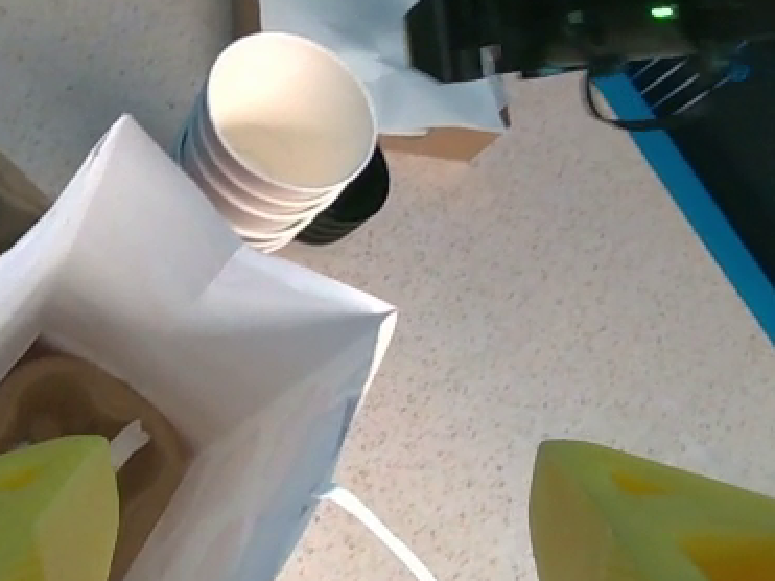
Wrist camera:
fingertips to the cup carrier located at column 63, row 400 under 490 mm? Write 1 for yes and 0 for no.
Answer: 1
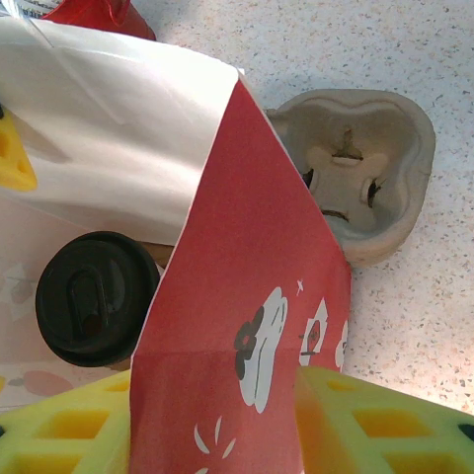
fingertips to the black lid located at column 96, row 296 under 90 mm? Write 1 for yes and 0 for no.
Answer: 0
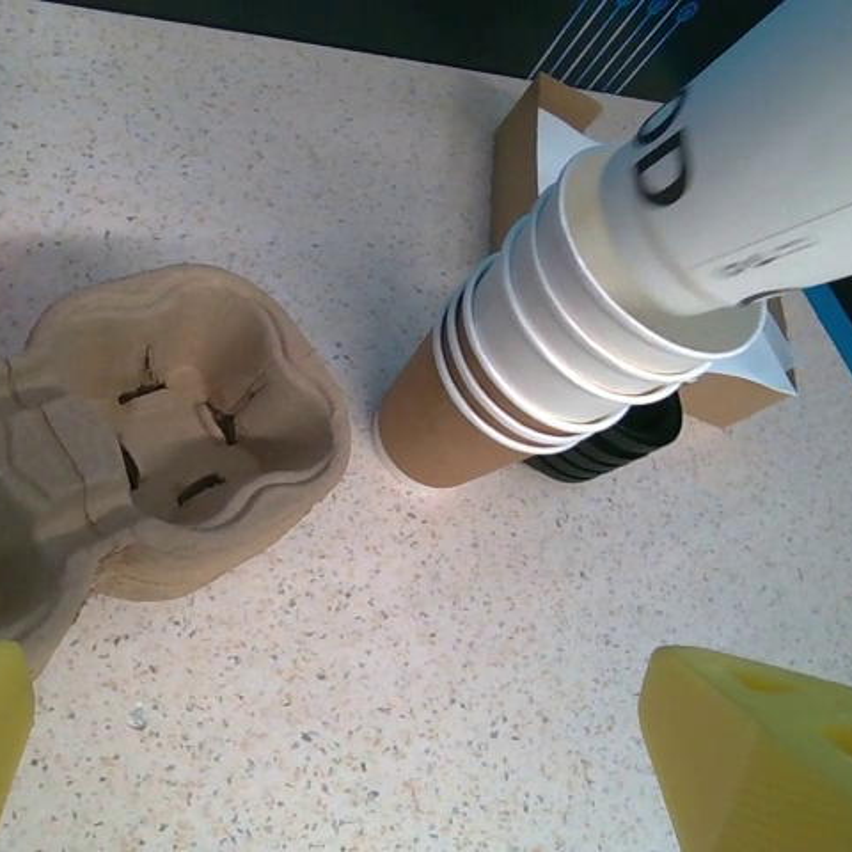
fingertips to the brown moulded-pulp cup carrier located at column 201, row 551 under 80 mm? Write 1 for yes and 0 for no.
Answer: 0
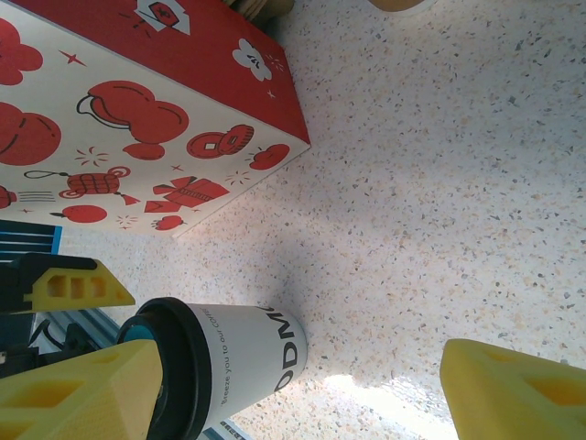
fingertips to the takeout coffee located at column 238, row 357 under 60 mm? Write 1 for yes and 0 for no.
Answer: 0
